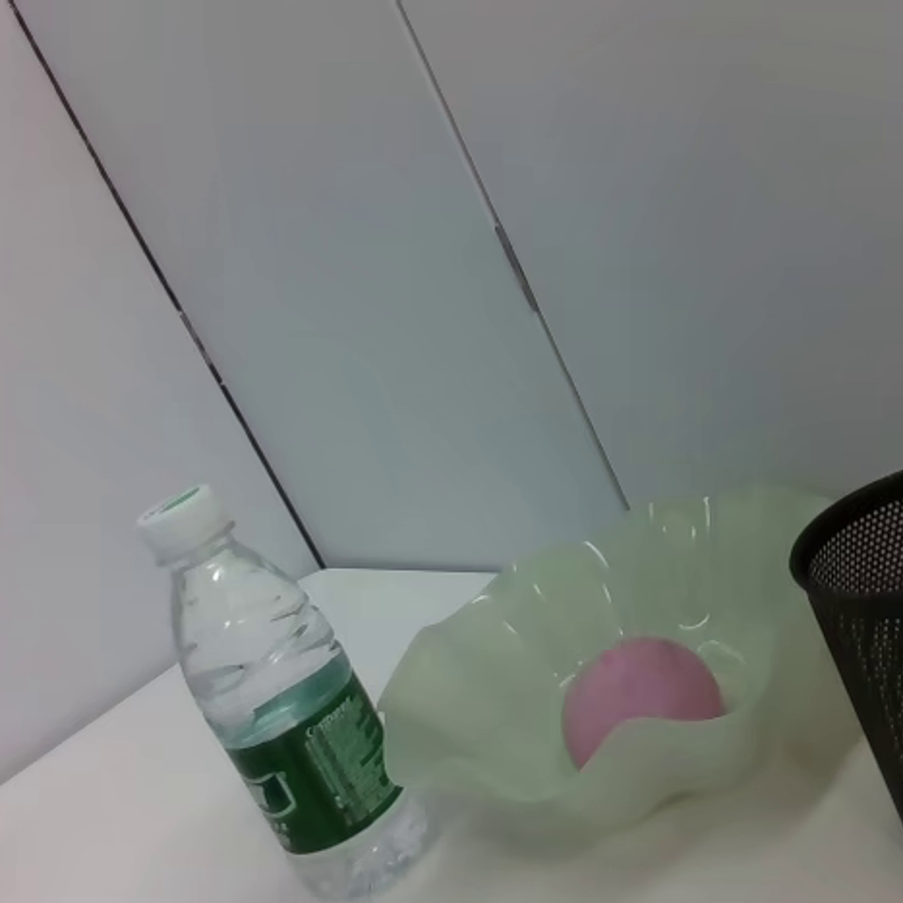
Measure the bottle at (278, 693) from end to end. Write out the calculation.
True size: about 17.9 cm
Endpoints: (176, 498), (381, 888)
Apparent size = sqrt((381 - 176)^2 + (888 - 498)^2) = 441 px
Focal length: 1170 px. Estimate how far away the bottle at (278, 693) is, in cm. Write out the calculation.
Distance from the camera = focal length * true size / apparent size = 1170 * 17.9 / 441 = 47.5 cm
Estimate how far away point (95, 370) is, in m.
0.85
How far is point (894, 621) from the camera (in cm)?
31.2
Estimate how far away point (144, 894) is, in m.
0.56
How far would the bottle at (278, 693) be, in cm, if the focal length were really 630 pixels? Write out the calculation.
Distance from the camera = focal length * true size / apparent size = 630 * 17.9 / 441 = 25.6 cm
